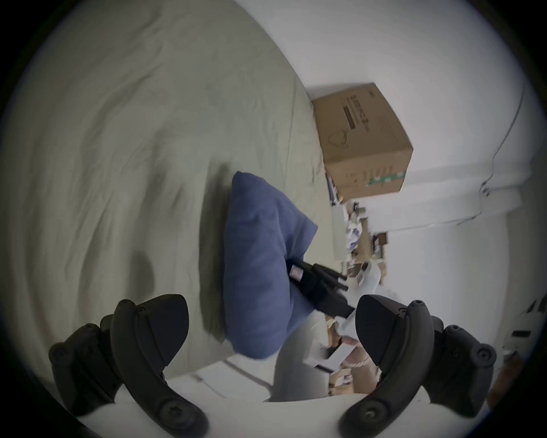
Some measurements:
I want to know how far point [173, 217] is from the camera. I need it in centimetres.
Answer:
12.5cm
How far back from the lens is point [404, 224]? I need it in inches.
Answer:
94.5in
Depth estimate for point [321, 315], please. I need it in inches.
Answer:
17.0in
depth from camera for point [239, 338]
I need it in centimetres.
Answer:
12.9cm
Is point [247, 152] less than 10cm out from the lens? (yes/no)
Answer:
no
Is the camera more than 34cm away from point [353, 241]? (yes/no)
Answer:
yes
